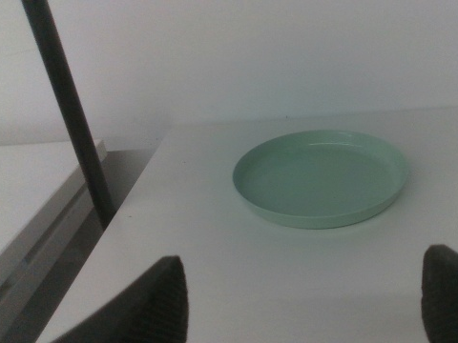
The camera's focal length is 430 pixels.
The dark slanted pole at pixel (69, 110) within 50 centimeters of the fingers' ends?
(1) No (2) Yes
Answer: (2) Yes
